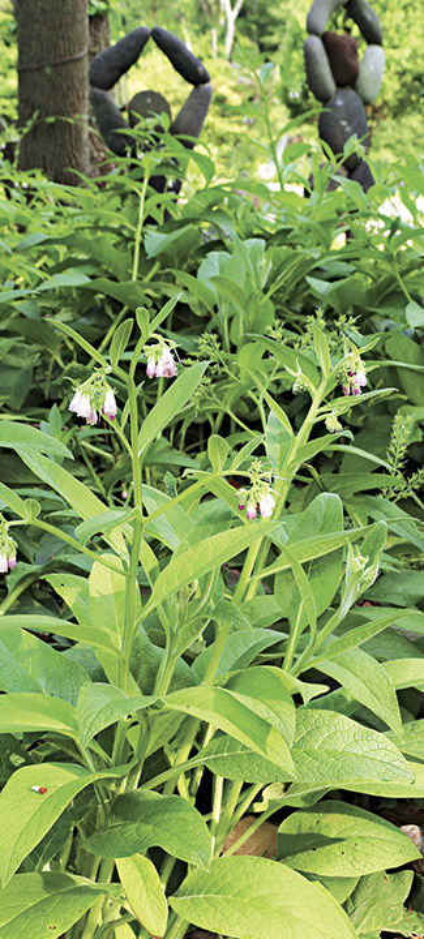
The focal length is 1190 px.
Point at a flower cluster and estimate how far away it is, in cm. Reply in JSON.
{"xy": [257, 494], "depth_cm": 135.9}
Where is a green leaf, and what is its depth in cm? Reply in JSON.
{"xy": [342, 841], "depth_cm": 151.0}
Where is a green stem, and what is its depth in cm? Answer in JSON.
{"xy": [71, 543], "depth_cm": 135.0}
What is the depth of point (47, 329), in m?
2.032
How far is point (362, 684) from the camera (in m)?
1.433
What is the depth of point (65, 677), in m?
1.457
